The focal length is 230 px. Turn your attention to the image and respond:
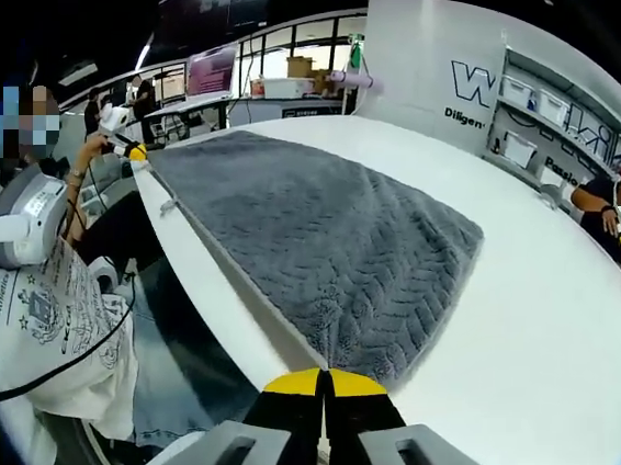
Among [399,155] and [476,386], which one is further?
[399,155]

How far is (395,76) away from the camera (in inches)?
84.61

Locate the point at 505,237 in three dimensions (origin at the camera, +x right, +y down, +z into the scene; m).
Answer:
(0.330, -0.003, 0.292)

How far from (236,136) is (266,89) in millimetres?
2020

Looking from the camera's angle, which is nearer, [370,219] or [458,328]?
[458,328]

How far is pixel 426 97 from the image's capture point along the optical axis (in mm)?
2104

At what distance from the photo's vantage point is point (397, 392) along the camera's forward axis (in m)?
0.12

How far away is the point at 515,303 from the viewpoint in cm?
18.0

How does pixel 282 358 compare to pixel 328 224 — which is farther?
pixel 328 224

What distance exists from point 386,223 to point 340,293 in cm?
13.0

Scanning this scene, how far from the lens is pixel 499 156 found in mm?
1450

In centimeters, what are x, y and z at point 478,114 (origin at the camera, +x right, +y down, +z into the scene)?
(177.3, -136.6, 178.1)

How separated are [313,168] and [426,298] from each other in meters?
0.30

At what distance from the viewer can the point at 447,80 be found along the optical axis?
184.7 cm

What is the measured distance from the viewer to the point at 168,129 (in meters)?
3.46

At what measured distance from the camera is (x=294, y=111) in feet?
7.44

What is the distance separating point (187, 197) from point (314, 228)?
0.21 metres

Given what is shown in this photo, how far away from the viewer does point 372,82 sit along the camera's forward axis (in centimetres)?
211.1

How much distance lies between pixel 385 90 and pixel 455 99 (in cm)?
83.8

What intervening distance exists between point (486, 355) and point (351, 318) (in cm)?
13.1

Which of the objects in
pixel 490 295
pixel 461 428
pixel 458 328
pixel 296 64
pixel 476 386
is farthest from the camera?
pixel 296 64

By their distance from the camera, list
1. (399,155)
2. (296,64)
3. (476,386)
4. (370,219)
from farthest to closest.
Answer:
(296,64), (399,155), (370,219), (476,386)

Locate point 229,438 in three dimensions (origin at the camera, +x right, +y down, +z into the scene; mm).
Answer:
(-27, 63, 47)
